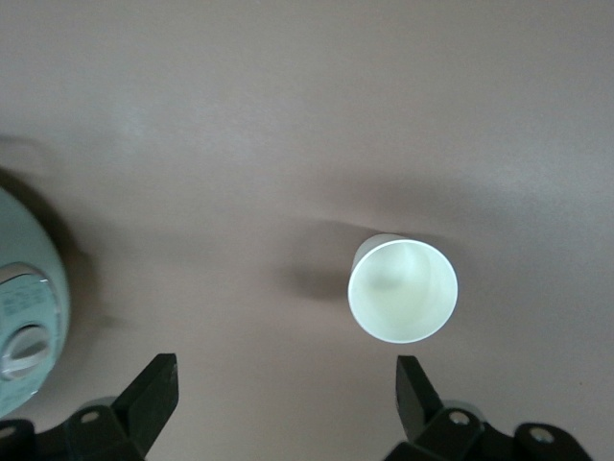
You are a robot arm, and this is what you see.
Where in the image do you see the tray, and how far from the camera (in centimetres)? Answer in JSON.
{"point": null, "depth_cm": null}

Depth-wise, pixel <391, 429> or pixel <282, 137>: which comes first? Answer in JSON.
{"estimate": "pixel <282, 137>"}

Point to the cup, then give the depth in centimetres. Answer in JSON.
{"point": [403, 289], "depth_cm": 34.4}

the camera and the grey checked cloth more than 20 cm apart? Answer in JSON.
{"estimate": null}

